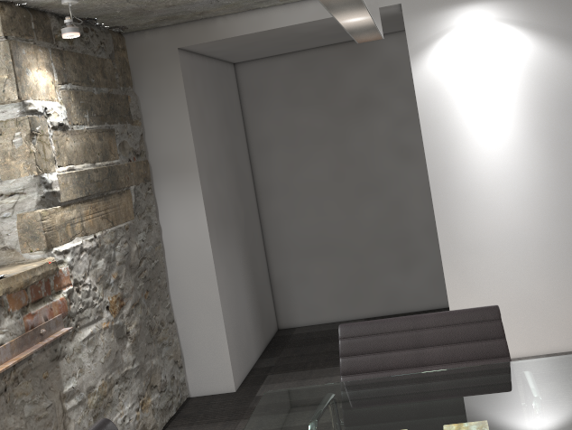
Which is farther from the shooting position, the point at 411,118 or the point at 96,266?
the point at 411,118

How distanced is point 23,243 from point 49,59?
0.84 meters

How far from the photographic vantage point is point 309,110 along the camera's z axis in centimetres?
584

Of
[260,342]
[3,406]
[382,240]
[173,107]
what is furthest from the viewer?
[382,240]

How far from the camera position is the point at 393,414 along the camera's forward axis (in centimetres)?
195

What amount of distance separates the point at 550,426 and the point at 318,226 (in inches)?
167

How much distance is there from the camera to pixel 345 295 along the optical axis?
5.96 metres

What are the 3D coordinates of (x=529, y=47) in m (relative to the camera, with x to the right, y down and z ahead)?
(1.31, -0.90, 4.23)

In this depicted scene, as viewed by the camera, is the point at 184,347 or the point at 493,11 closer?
the point at 493,11

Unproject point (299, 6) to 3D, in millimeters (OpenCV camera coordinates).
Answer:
(72, -1162, 4408)

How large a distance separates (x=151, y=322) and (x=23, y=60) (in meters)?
1.62

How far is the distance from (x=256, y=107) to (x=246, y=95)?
12 centimetres

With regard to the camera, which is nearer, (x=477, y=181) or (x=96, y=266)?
(x=96, y=266)

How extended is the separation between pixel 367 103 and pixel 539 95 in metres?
1.71

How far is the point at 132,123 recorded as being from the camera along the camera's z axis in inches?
176

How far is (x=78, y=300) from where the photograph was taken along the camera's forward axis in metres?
3.54

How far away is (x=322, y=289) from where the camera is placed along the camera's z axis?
19.6ft

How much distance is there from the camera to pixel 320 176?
19.3 ft

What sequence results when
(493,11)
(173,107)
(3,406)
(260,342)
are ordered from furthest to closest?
(260,342) → (173,107) → (493,11) → (3,406)

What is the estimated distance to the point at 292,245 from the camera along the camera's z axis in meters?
5.98

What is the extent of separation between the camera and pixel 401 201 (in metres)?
5.80

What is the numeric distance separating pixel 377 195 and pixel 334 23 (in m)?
1.59

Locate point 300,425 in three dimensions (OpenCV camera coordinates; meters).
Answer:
(0.04, 0.51, 1.99)
